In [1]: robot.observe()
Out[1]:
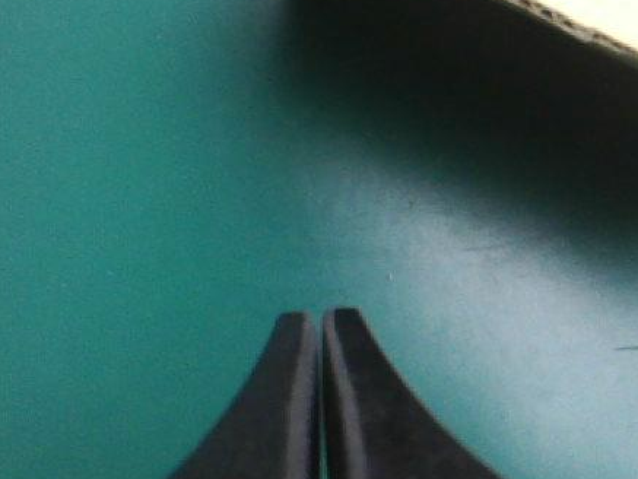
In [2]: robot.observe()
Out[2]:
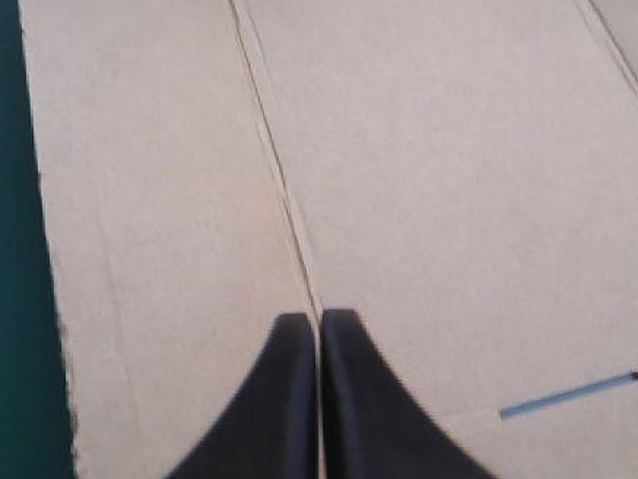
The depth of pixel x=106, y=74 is 30 cm.
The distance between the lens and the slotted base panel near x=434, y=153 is 32 cm.
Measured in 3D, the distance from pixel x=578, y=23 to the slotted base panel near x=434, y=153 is 10 cm.
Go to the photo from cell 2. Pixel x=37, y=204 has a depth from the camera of 30 cm.
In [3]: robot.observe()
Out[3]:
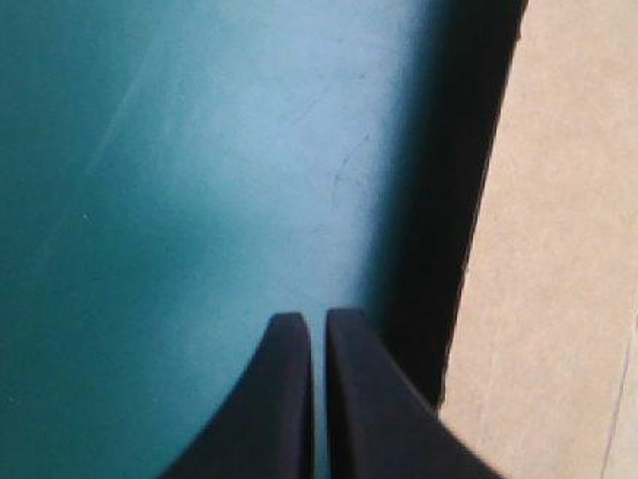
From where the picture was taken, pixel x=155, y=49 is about 21 cm away.
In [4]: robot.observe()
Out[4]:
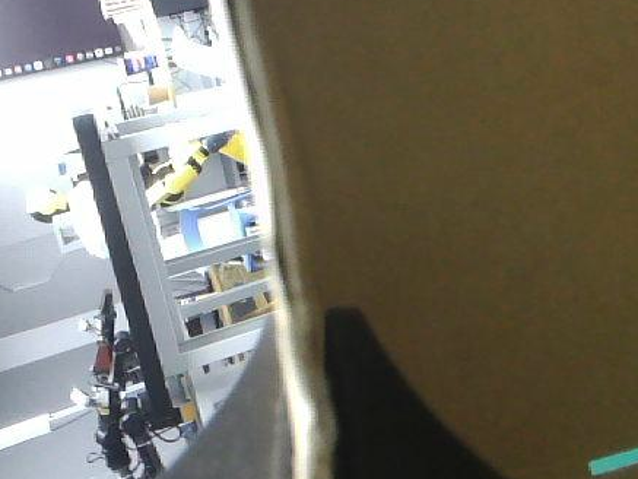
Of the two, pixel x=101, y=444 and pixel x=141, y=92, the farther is pixel x=141, y=92.
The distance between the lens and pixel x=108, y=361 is 196 cm.
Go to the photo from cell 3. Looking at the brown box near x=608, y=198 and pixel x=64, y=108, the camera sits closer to pixel x=64, y=108.
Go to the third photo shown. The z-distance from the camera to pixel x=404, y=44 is 23 cm.
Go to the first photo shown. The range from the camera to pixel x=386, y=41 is 22 cm.
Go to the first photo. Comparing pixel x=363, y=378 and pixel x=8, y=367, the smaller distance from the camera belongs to pixel x=363, y=378.
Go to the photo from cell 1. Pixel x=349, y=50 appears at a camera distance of 22 cm.
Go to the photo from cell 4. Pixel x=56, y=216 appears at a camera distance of 313 cm.
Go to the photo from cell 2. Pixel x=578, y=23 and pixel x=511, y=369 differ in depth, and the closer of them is pixel x=511, y=369.
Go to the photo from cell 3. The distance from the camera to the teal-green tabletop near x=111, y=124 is 21 cm.
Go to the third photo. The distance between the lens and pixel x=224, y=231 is 23 cm.
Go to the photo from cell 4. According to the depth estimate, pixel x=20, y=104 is 489 cm from the camera.
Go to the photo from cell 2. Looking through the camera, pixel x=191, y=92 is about 31 cm away.
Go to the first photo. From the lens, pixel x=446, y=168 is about 21 cm away.
